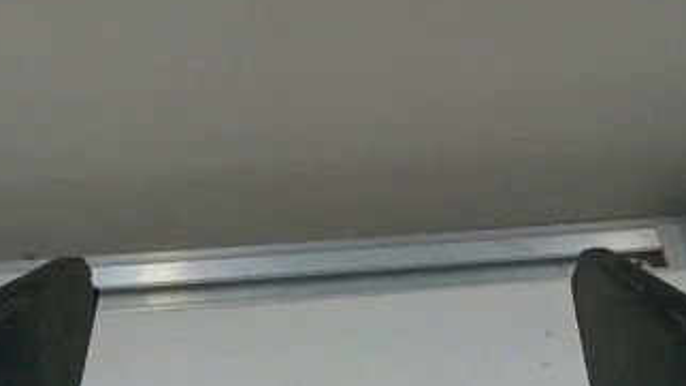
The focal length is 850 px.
Operator: Check: the metal track seen at (380, 265) lies to the left of the end effector? (Y/N)
Robot: N.
Operator: The metal track seen at (380, 265): still ahead of the fingertips after they advance 20 cm in the direction they face? (Y/N)
Robot: N.
